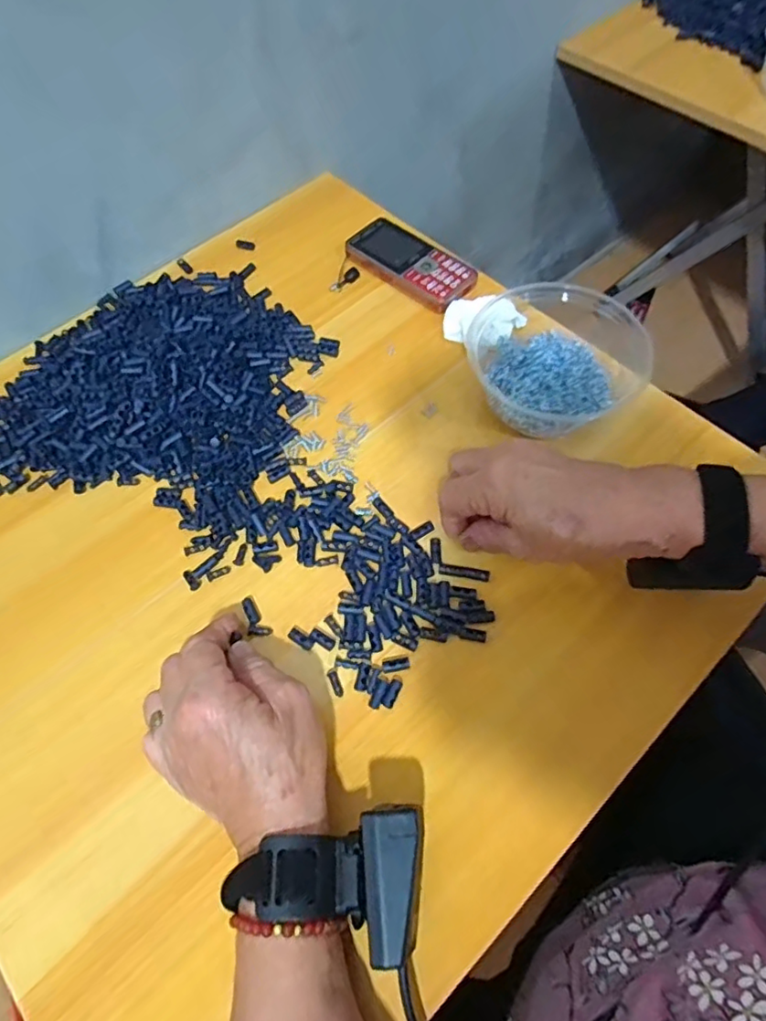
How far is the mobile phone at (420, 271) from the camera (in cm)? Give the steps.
Opposite edges: (356, 232), (466, 294)
Real span across the line of sight ≈ 12.1 cm
Span in the image = √((466 - 356)² + (294 - 232)²) = 126 px
Focal length ≈ 570 px
Depth = focal length × real span / span in the image = 570 × 12.1 / 126 = 54.7 cm
